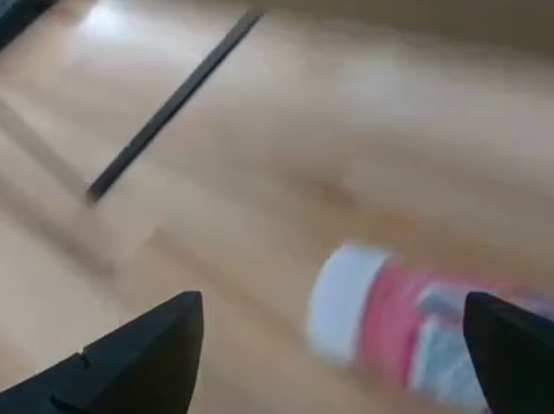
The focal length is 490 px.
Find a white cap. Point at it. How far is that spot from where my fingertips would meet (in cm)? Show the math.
Where the fingertips would meet: at (340, 309), depth ≈ 10.9 cm
White cap: at (354, 263), depth ≈ 16.1 cm
Ahead = object depth - fingertip depth = 16.1 - 10.9 = 5.2 cm
Right of the fingertips ≈ 1.0 cm
Down from the fingertips ≈ -0.6 cm
Total distance = √(ahead² + right² + down²) = √(5.2² + 1.0² + (-0.6)²) = 5.3 cm
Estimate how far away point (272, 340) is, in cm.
19.0
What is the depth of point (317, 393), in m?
0.17
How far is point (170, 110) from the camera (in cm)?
28.7
